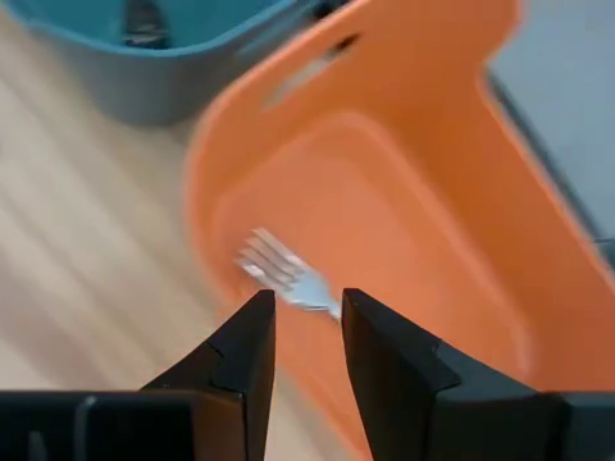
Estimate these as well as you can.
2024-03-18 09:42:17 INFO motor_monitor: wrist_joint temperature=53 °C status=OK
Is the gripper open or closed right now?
Slightly open
If you measured straight from the silver-headed fork at <279, 272> to the orange bin at <405, 192> with a ruler, what would you get, in millimeters? Reply in plain English.
~104 millimetres
Given the surface at <419, 32> and the orange bin at <405, 192>, return the one closer to the camera. Reply in plain English.
That would be the surface at <419, 32>.
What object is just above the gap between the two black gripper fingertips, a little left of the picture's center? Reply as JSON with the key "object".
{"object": "fork"}
Say which is more distant from the camera: the silver-headed fork at <279, 272> or the surface at <117, 105>. Reply in plain English.
The silver-headed fork at <279, 272>, I'd say.
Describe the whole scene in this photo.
A black two-fingered gripper reaches in from the bottom edge toward a fork in an orange plastic container. A teal and gray container with something dark in it is at the top left, and a pale, wood-like surface shows on the left. The picture is rather blurry.
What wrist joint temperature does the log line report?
The log line reports a wrist joint temperature of 53 °C.
